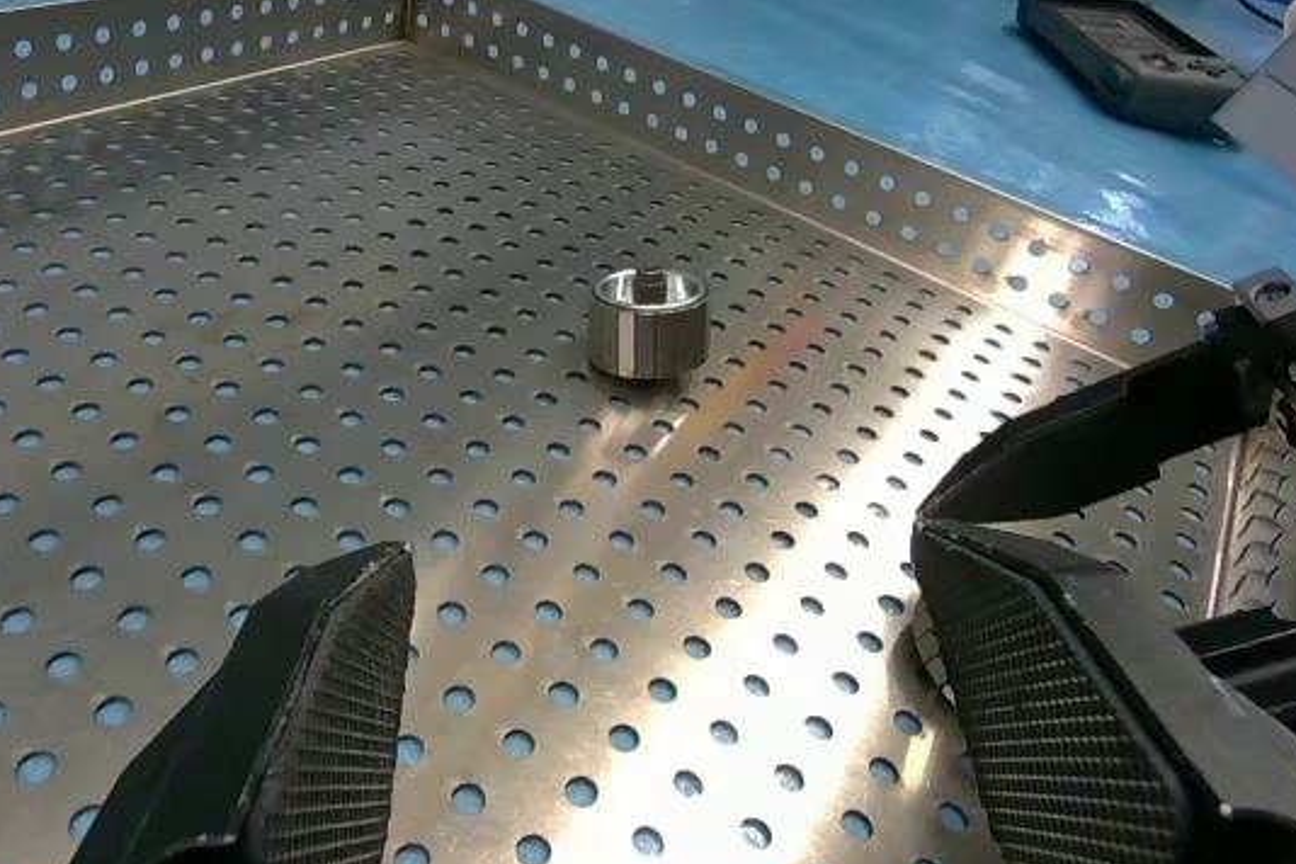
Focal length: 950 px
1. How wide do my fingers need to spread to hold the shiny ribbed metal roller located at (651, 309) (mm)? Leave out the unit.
33
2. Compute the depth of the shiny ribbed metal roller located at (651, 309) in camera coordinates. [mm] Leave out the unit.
259
